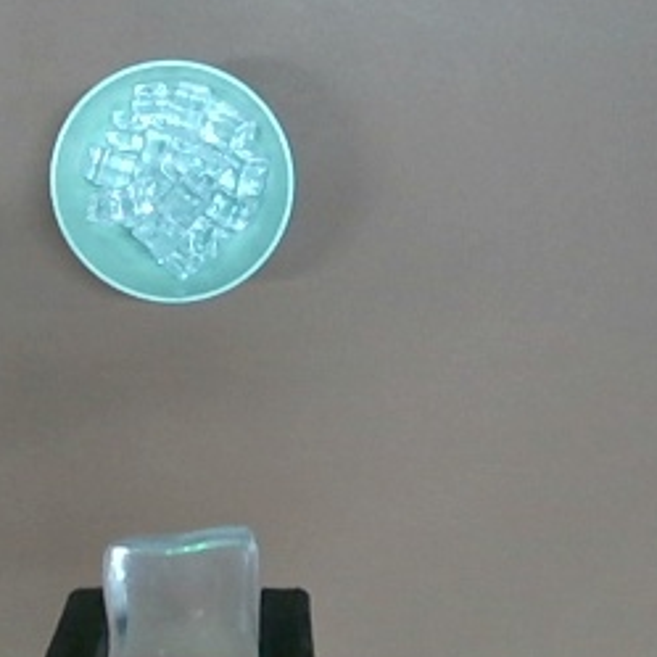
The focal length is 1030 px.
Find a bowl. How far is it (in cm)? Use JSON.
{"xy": [109, 254], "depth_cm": 58.3}
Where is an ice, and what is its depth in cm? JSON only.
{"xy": [180, 592], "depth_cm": 16.1}
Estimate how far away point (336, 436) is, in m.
0.645
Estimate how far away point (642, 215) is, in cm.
61.3
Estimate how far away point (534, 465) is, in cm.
64.8
